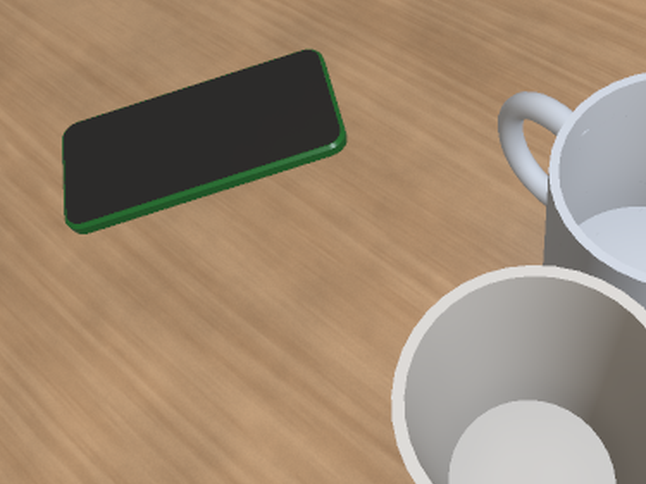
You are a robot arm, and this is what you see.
<question>Of the two, the phone seen at (200, 142) and the mug seen at (541, 415), which is closest to the camera?</question>
<answer>the mug</answer>
<question>Please tell me the depth of point (336, 353) as seen from the camera.</question>
<answer>28.6cm</answer>
<question>How far into the scene is point (559, 71), counting from the camera?</question>
<answer>32.8cm</answer>
<question>Which is further off, point (510, 52) or point (28, 0)?</question>
<answer>point (28, 0)</answer>
<question>I'm trying to figure out if point (214, 131) or point (269, 364) is closer to the camera. Which?</question>
<answer>point (269, 364)</answer>
